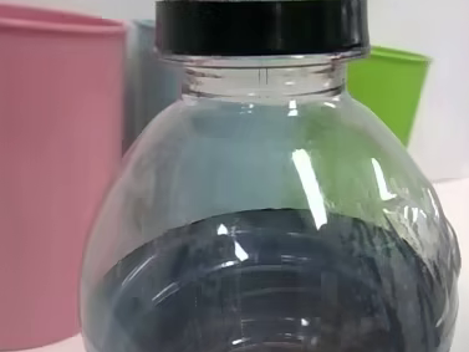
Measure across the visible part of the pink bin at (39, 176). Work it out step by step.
Actual size ≈ 26.2 cm
Edges: (54, 11), (54, 342)
Apparent size = 342 − 11 = 331 px
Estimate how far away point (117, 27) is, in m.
0.314
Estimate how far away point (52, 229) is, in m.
0.324
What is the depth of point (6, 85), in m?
0.271
